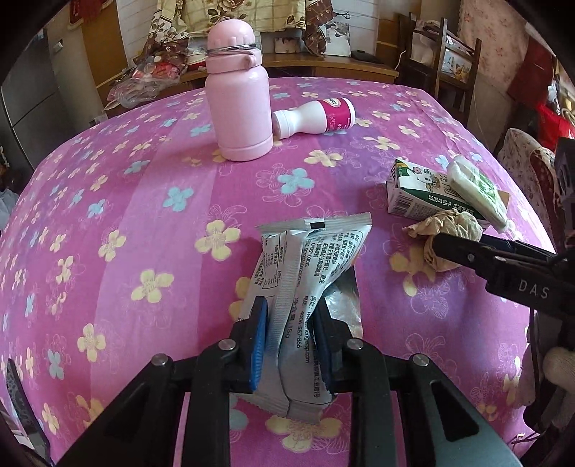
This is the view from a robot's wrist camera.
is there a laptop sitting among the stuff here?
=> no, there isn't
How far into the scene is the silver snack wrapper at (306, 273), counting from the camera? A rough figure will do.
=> 11cm
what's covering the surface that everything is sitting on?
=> a pinkish-purple flowered tablecloth
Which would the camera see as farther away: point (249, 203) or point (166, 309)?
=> Point (249, 203)
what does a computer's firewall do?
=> filters network traffic to block unwanted connections
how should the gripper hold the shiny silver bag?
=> gently, so it doesn't crush or tear
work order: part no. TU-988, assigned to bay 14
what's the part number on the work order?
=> TU-988
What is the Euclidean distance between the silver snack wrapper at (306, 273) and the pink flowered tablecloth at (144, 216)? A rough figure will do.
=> 20cm
